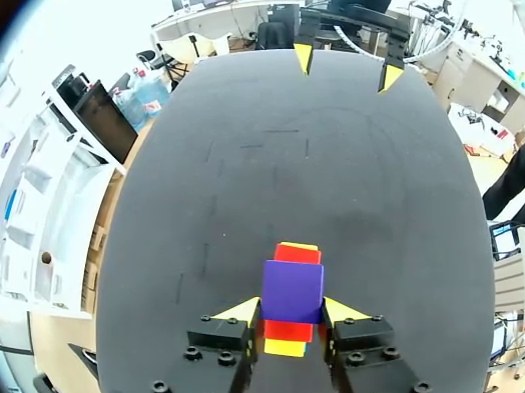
Input: Quick one: is the purple cube at pixel <293, 285> under 6 cm wide?
Output: Yes
Input: Estimate the distance from the camera to the purple cube at pixel <293, 285>. In cm, please. A rough figure will do.
Output: About 10 cm
